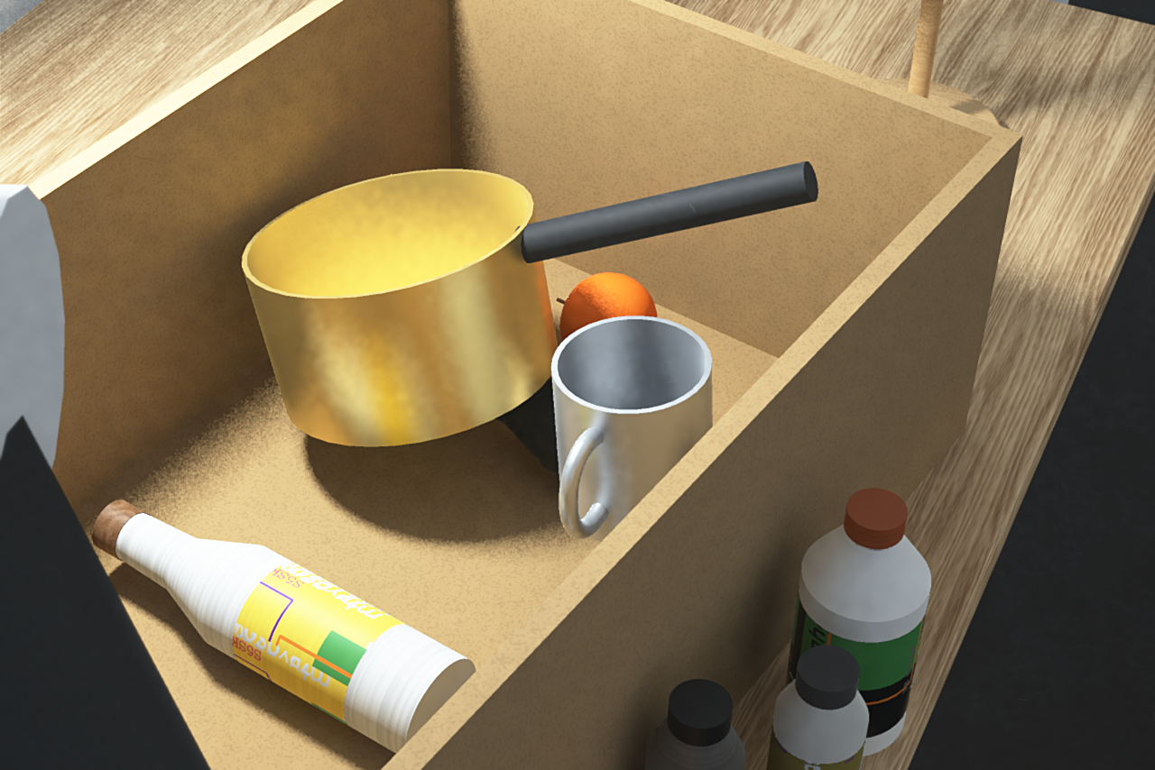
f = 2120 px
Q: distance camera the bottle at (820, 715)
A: 1.021m
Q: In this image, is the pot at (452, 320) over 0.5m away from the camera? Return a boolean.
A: true
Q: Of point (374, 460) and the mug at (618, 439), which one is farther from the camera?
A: point (374, 460)
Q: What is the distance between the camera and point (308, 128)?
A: 1.278m
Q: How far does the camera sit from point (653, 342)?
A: 1.154m
